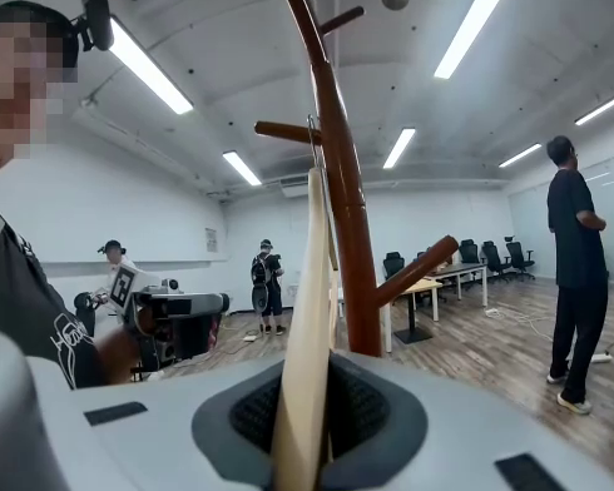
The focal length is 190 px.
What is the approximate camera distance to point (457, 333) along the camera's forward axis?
5.997 feet

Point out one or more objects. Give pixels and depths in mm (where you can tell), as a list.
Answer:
- rack [343, 206]: 170 mm
- hanger [312, 307]

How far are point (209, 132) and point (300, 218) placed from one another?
264.8 centimetres

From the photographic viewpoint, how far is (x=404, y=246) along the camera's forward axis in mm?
4138

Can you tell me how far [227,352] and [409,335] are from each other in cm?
252.2

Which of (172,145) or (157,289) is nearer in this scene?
(157,289)

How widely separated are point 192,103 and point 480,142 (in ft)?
18.77

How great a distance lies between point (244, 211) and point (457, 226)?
5.47 meters

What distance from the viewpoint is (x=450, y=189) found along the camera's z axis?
4070mm

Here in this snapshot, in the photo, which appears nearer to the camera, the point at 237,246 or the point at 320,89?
the point at 320,89

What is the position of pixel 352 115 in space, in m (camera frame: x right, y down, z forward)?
(0.752, -2.224, 2.830)

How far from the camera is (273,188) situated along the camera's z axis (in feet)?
15.01

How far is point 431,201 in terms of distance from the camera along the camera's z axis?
411.0cm

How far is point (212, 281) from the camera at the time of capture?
4.05m

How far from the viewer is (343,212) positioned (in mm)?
169

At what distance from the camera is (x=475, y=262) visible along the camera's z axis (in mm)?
3639

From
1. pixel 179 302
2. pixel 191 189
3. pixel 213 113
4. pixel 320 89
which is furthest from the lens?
pixel 191 189

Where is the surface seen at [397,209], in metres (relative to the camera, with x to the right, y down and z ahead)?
(2.160, -0.869, 4.197)
